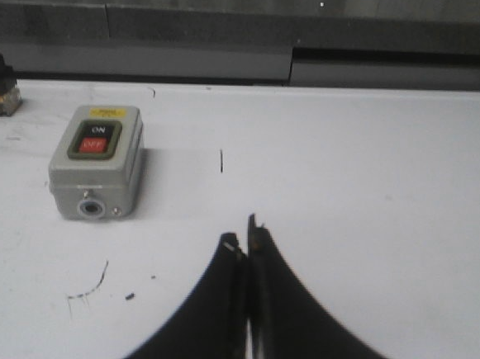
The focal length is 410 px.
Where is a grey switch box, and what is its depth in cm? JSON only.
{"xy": [97, 161], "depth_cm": 30.3}
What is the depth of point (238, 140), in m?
0.43
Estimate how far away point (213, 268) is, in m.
0.09
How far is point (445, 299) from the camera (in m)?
0.28
